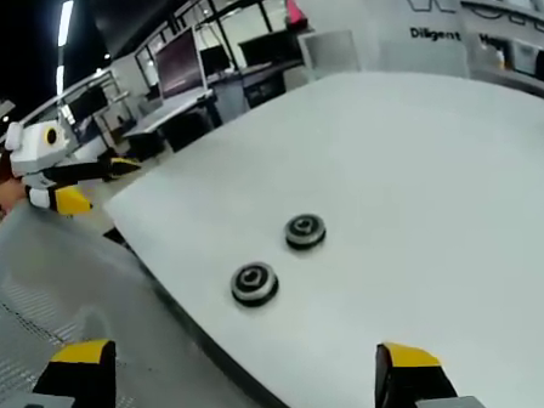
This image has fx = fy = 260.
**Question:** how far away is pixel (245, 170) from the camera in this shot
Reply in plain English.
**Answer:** Seen from the camera, pixel (245, 170) lies at a depth of 459 millimetres.

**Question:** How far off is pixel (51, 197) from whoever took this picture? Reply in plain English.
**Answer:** The estimated depth of pixel (51, 197) from the camera is 190 millimetres.

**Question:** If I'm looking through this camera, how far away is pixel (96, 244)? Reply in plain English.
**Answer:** Pixel (96, 244) is at a depth of 292 millimetres.

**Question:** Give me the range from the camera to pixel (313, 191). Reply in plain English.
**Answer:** From the lens, pixel (313, 191) is about 349 millimetres away.

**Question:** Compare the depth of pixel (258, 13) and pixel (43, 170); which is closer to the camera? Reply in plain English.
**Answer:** Of pixel (43, 170) and pixel (258, 13), the one nearer the lens is pixel (43, 170).

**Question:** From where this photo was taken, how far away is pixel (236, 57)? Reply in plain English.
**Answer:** The z-distance from the camera to pixel (236, 57) is 3747 millimetres.

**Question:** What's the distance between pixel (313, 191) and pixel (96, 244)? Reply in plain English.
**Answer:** Between pixel (313, 191) and pixel (96, 244), the distance is 313 millimetres.

